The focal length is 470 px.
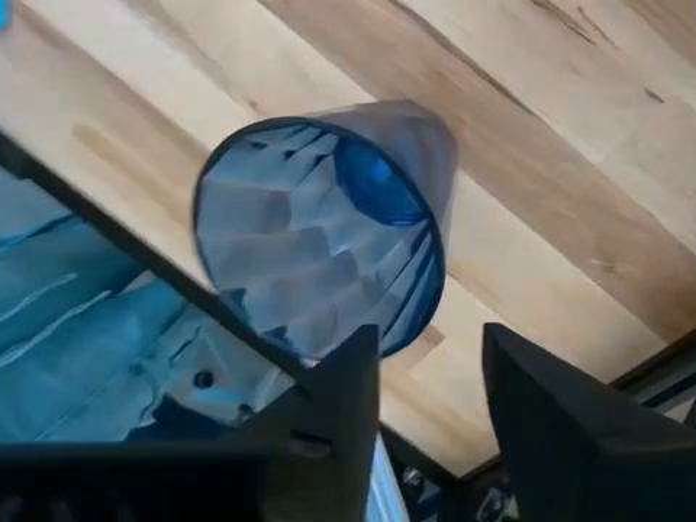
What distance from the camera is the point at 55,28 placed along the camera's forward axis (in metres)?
0.289

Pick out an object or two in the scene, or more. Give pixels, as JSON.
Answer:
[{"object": "cup", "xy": [341, 234]}]

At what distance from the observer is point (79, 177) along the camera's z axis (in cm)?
33.8

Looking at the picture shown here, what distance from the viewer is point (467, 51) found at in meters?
0.217

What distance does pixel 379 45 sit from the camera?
0.754 ft

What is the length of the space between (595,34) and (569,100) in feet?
0.095

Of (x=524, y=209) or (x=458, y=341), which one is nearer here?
(x=524, y=209)

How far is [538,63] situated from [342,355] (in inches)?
7.31

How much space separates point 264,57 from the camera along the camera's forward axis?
253 millimetres

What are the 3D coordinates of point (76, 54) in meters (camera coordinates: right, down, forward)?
(-0.160, -0.122, 0.292)

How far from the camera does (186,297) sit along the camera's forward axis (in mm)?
356

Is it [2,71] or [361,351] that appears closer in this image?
[361,351]

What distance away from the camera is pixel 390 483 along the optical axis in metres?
0.323

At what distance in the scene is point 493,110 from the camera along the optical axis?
224mm

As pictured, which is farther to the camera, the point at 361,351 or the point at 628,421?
the point at 361,351

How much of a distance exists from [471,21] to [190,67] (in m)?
0.156

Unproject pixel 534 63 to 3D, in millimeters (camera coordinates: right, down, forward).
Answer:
(86, -91, 209)

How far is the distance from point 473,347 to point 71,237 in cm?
30.0
